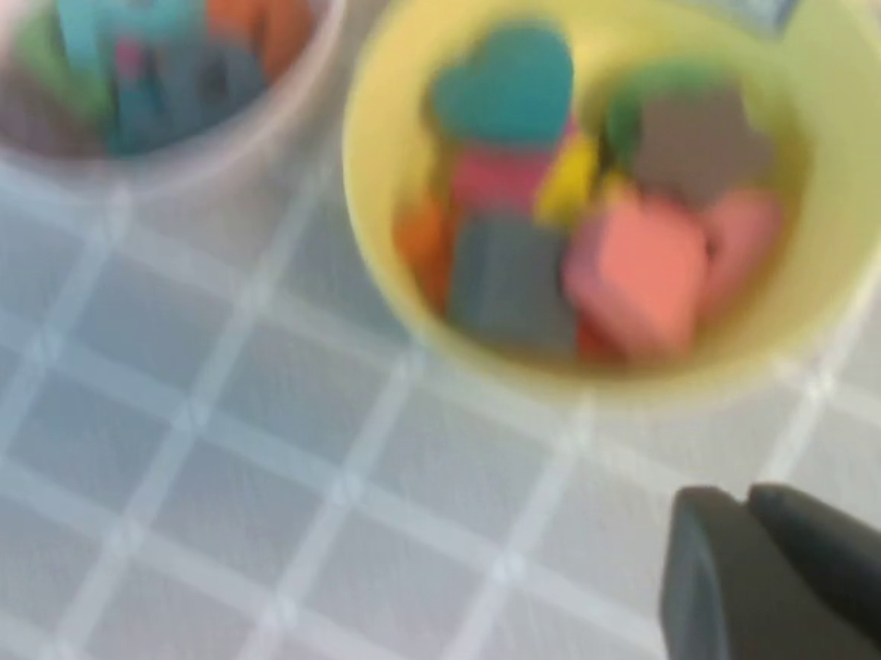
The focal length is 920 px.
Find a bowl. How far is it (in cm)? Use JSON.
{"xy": [808, 65], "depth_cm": 21.7}
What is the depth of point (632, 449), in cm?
23.7
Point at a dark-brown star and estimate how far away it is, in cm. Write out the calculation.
Position in the image: (702, 146)
Edge pixels: (635, 177), (744, 115)
Size in pixels = √((744 - 635)² + (177 - 115)²) = 125 px
Real size ≈ 3.1 cm
Distance from the camera = focal length × real size / size in pixels = 920 × 3.1 / 125 = 22.8 cm
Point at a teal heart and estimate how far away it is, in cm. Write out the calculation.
Position in the image: (504, 95)
Edge pixels: (434, 83), (572, 83)
Size in pixels = 572 - 434 = 138 px
Real size ≈ 3.4 cm
Distance from the camera = focal length × real size / size in pixels = 920 × 3.4 / 138 = 22.7 cm
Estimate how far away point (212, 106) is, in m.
0.238
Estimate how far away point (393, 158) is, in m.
0.237
